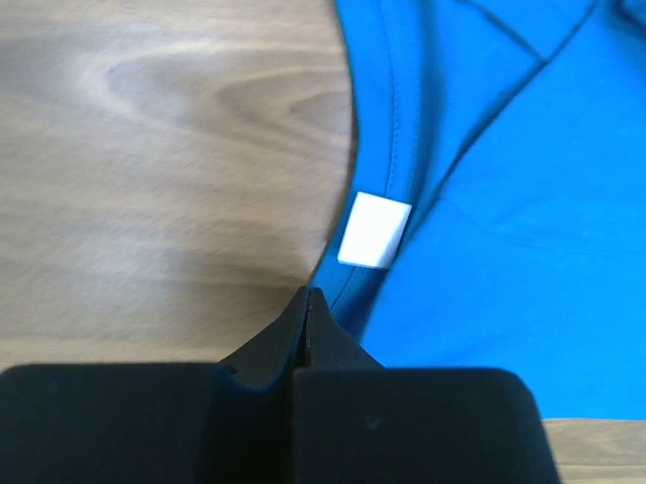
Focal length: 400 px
Prompt: Looking at the tag, how wide is it? Report lengths in millimeters. Roughly is fine. Answer in JSON.
Response: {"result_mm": 21}

Prompt: how far away is the blue cloth from the camera in this shot
Report lengths in millimeters. Roughly is fine. Answer in JSON.
Response: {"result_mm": 141}

Prompt: From the camera, how far is the tag? Report lengths in millimeters. Roughly is fine. Answer in JSON.
Response: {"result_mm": 142}

